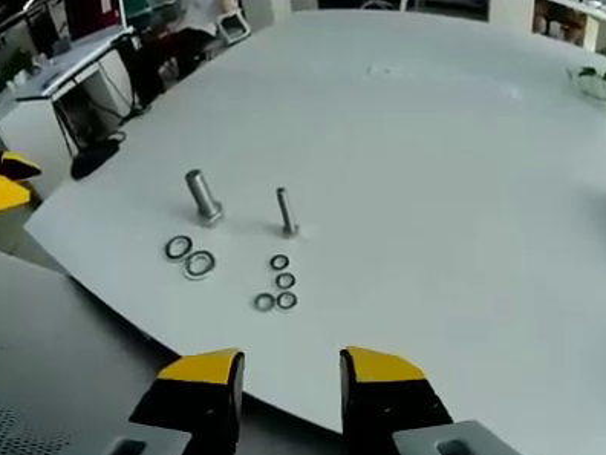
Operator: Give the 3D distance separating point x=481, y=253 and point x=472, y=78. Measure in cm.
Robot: roughly 41.2 centimetres
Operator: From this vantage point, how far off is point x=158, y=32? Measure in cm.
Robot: roughly 194.6 centimetres
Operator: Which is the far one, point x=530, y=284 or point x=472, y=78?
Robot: point x=472, y=78
